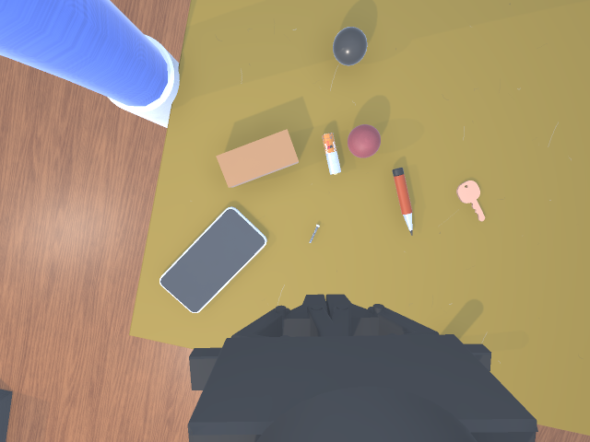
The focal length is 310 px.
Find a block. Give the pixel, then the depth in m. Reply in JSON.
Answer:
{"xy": [257, 158], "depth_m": 0.362}

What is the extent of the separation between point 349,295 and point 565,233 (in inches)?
11.82

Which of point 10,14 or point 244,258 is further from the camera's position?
point 244,258

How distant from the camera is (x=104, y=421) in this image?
1.138 meters

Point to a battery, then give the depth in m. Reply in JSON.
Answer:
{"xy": [331, 153], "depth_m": 0.382}

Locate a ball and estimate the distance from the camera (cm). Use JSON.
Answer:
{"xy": [364, 141], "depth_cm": 35.6}

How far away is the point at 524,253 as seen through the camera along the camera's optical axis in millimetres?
416

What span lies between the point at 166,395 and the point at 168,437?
172mm

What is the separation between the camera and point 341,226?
1.340 feet

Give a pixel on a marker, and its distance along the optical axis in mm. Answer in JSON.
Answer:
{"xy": [403, 196], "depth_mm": 391}

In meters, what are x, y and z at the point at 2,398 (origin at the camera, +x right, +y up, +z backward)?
(-1.026, -0.622, -1.080)

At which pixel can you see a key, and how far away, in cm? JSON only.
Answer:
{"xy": [470, 196], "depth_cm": 40.2}

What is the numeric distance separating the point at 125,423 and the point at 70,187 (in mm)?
878

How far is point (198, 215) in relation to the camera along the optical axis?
1.327 ft

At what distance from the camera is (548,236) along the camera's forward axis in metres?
0.413

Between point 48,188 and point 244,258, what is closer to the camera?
point 244,258

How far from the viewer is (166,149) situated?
393 mm

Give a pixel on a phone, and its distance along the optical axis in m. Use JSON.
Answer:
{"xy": [213, 260], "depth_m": 0.404}

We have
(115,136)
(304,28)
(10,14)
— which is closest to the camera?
(10,14)

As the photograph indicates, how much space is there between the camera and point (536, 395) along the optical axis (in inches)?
17.44

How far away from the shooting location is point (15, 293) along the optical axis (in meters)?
1.072

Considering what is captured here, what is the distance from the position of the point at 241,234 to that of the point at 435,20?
358mm

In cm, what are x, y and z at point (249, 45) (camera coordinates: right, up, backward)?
(-5.6, 21.6, -37.8)
